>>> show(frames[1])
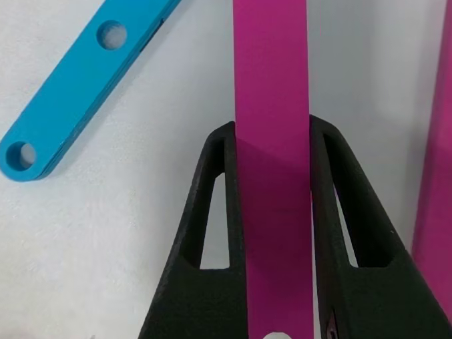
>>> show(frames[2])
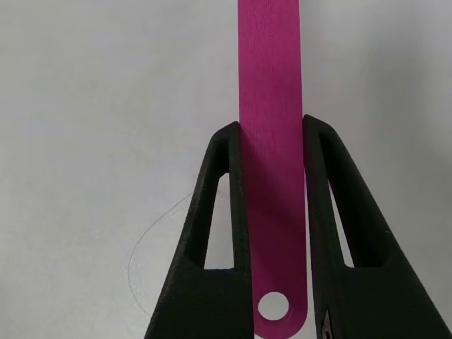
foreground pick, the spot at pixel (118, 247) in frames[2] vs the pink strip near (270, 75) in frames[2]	pink strip near (270, 75) in frames[2]
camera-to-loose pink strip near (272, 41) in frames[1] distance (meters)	0.12
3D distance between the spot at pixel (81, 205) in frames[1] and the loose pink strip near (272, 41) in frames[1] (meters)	0.09
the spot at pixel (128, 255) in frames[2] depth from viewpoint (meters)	0.18
